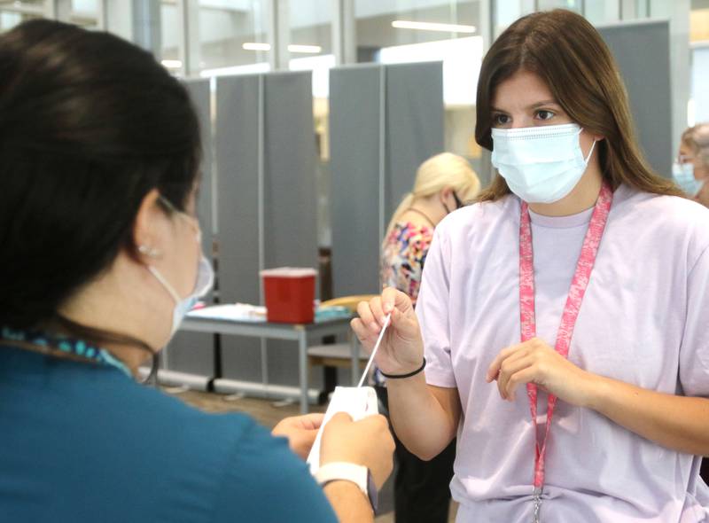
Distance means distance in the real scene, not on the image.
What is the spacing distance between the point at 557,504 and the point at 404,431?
0.98ft

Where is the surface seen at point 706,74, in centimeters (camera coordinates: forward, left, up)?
(594, -228, 121)

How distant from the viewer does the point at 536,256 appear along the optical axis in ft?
5.22

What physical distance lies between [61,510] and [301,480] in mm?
213

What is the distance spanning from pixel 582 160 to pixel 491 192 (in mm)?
205

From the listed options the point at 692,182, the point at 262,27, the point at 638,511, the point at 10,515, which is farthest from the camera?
the point at 262,27

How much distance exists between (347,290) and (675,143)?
237cm

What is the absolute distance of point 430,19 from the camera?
6.58 meters

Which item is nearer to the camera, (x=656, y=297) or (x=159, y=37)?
(x=656, y=297)

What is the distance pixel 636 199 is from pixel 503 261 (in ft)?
0.81

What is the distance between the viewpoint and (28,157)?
781 mm

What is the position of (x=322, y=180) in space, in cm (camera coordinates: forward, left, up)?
(682, 24, 60)

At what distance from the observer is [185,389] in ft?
24.1

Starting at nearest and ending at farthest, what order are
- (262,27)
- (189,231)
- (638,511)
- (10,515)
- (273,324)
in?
(10,515) → (189,231) → (638,511) → (273,324) → (262,27)

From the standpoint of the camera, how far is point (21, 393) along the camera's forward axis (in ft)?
2.68

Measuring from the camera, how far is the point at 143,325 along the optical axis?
0.92m

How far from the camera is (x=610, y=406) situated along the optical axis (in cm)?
142

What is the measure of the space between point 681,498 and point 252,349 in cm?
570

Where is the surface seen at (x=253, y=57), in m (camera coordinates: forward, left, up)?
(7.43, 0.81, 1.65)

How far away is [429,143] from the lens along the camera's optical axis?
19.8 ft

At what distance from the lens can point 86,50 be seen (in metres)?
0.83

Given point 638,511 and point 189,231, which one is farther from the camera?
point 638,511
